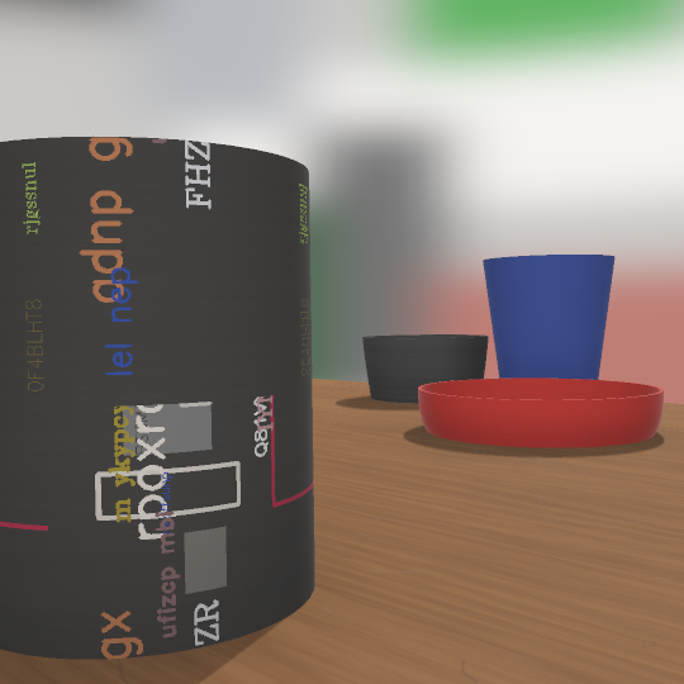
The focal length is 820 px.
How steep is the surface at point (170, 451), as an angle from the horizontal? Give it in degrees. 90 deg.
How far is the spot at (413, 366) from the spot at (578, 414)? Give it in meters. 0.202 meters.
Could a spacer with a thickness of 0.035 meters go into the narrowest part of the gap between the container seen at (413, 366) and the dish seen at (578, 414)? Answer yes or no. Yes.
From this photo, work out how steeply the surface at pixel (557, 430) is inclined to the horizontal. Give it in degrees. 77 deg.
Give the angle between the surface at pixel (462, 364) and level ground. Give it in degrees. 83 deg.
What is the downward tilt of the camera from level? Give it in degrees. 2 deg.
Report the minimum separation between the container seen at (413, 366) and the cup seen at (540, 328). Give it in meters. 0.014 meters.
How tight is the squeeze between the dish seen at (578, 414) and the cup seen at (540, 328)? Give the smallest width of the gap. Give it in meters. 0.024 meters.
